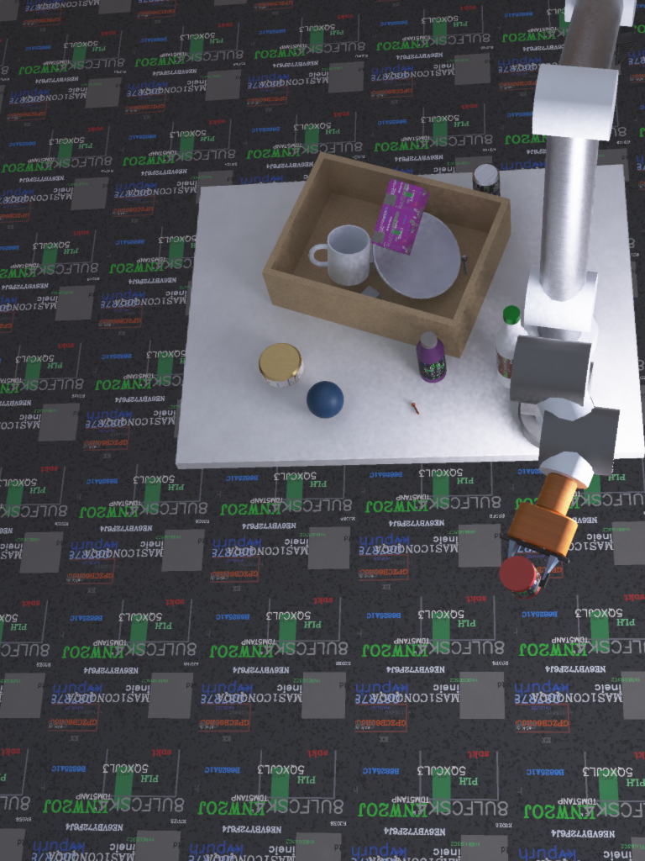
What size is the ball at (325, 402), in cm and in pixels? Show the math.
Real size ≈ 7.0 cm
Edges: (325, 381), (325, 418)
Size in pixels = 418 - 381 = 37 px
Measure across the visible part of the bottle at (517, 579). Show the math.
Real size ≈ 5.3 cm
Edges: (508, 589), (532, 565)
Size in pixels = sqrt((532 - 508)^2 + (589 - 565)^2) = 34 px
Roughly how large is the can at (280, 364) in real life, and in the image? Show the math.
Real size ≈ 8.9 cm
Edges: (274, 344), (288, 386)
Size in pixels = sqrt((288 - 274)^2 + (386 - 344)^2) = 44 px
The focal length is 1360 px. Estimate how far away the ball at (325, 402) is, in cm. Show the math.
Distance = focal length * real size / size in pixels = 1360 * 7.0 / 37 = 257.3 cm
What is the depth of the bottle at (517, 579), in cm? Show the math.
Distance = focal length * real size / size in pixels = 1360 * 5.3 / 34 = 212.0 cm
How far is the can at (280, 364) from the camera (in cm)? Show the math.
Distance = focal length * real size / size in pixels = 1360 * 8.9 / 44 = 275.1 cm
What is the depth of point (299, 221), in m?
2.694
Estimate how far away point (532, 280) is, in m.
2.439
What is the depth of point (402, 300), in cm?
268.7
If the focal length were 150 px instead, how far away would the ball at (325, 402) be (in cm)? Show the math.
Distance = focal length * real size / size in pixels = 150 * 7.0 / 37 = 28.4 cm
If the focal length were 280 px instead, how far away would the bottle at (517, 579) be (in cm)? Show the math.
Distance = focal length * real size / size in pixels = 280 * 5.3 / 34 = 43.6 cm
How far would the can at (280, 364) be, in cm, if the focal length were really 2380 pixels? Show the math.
Distance = focal length * real size / size in pixels = 2380 * 8.9 / 44 = 481.4 cm
